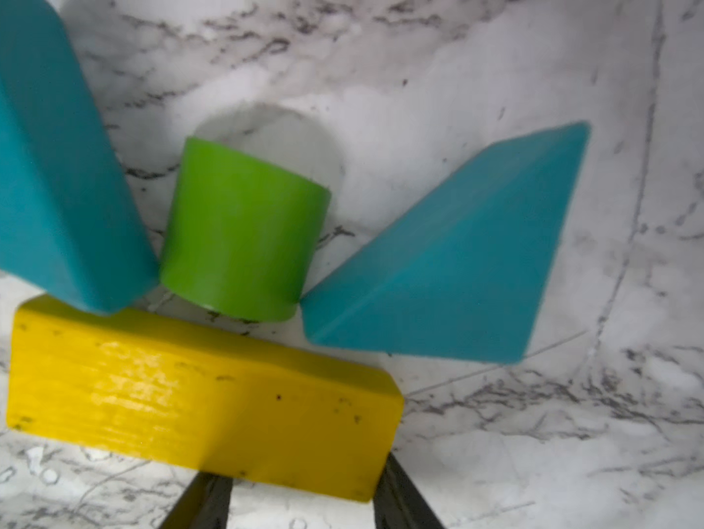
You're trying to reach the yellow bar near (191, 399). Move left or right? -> Left, as far as I can tell.
